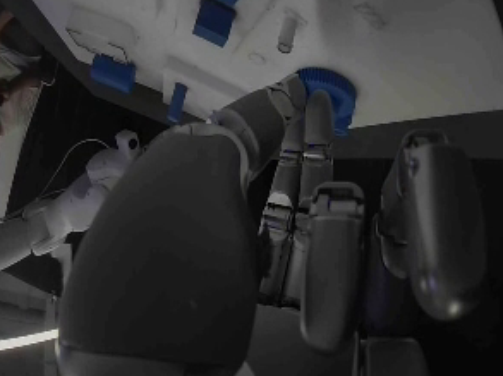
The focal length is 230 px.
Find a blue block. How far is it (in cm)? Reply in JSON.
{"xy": [213, 24], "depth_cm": 13.1}
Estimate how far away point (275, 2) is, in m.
0.128
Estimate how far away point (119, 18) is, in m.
0.194
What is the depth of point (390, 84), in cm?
15.3
